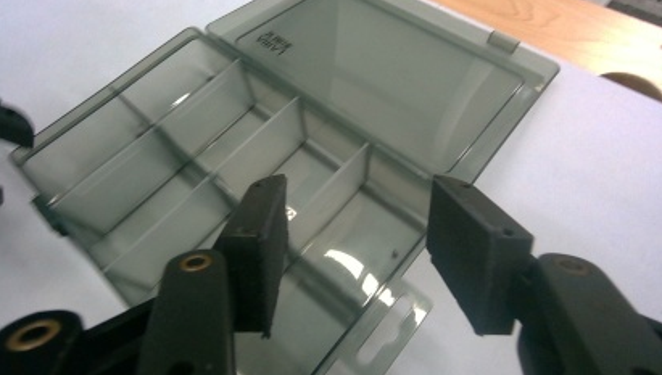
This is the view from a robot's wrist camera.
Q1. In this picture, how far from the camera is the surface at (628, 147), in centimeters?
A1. The camera is 21.3 cm from the surface at (628, 147).

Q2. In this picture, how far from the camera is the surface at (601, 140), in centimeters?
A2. The camera is 21.6 cm from the surface at (601, 140).

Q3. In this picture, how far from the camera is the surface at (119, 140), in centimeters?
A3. The camera is 22.9 cm from the surface at (119, 140).

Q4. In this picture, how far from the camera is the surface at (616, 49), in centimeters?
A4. The camera is 27.5 cm from the surface at (616, 49).

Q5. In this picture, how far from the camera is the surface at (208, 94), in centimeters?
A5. The camera is 20.3 cm from the surface at (208, 94).

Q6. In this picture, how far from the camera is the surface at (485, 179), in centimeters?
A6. The camera is 20.9 cm from the surface at (485, 179).

